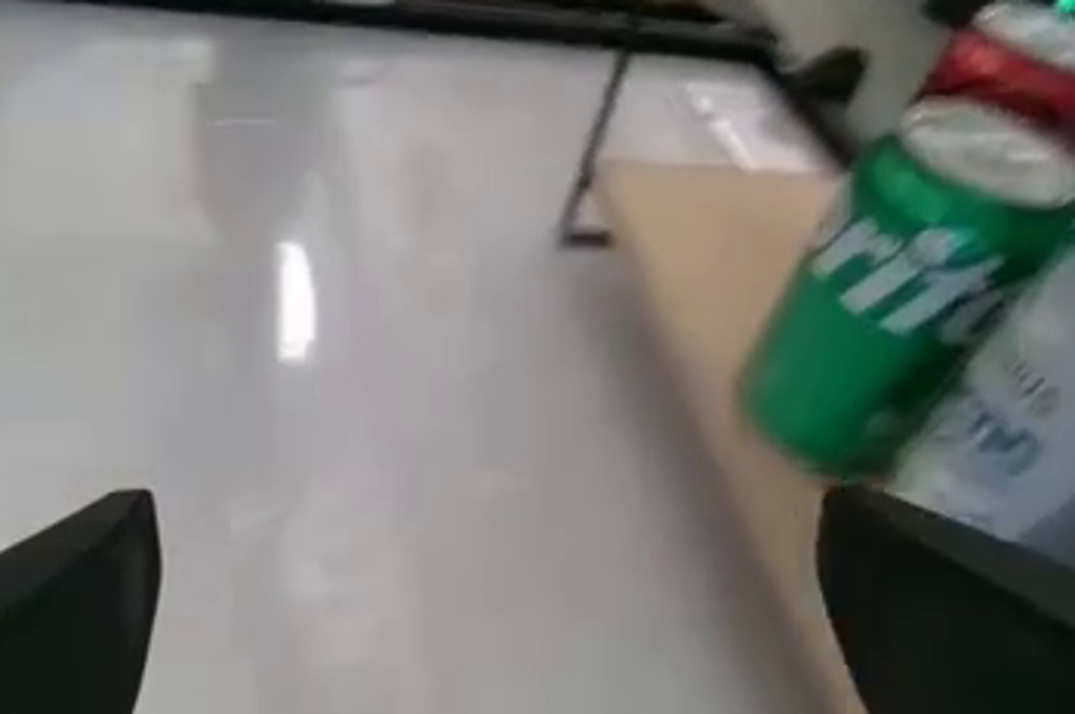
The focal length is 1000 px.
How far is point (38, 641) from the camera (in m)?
0.077
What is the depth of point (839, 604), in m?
0.104
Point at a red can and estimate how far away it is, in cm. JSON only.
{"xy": [1030, 60], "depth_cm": 38.2}
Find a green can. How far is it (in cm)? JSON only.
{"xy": [953, 213], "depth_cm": 29.5}
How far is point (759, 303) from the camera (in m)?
0.440
